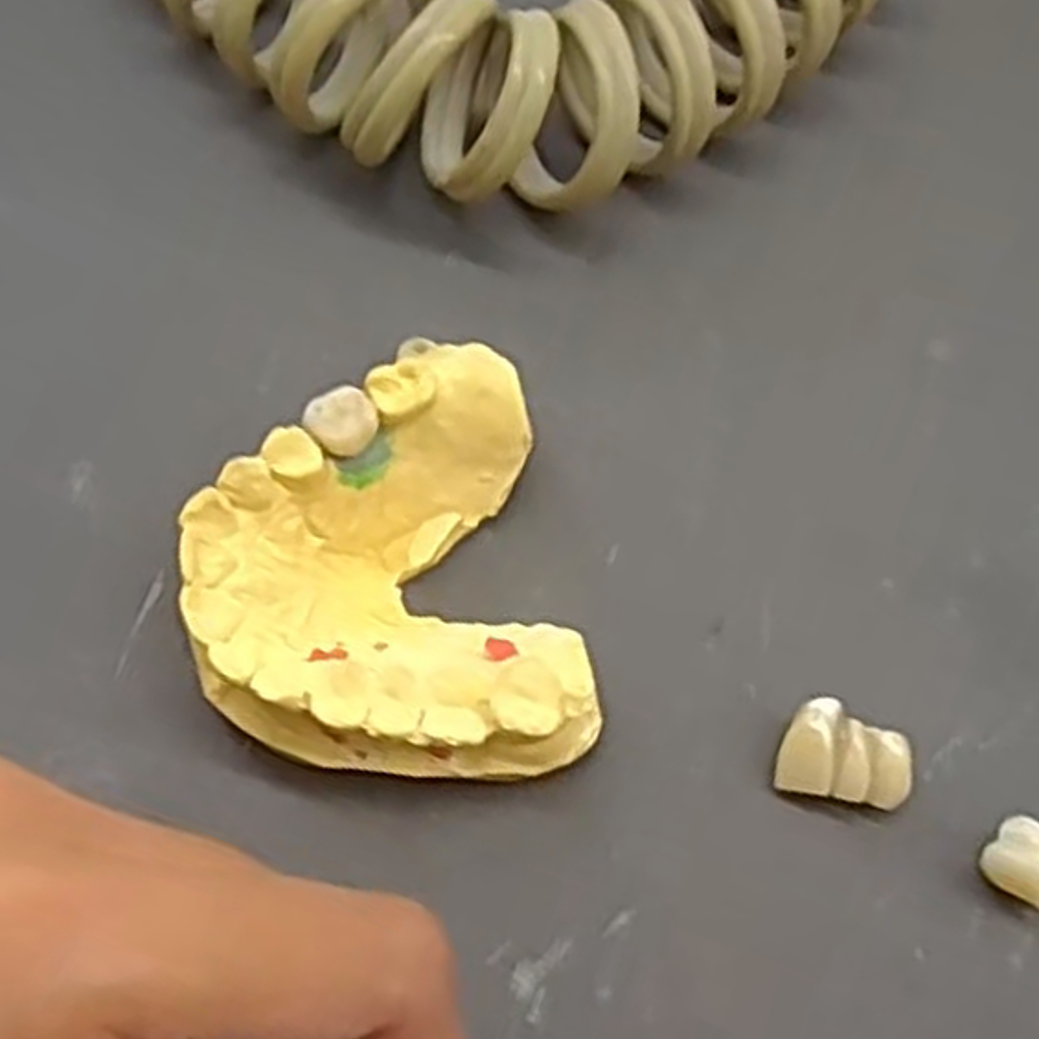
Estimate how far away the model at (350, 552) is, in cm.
20.8
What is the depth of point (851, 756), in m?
0.199
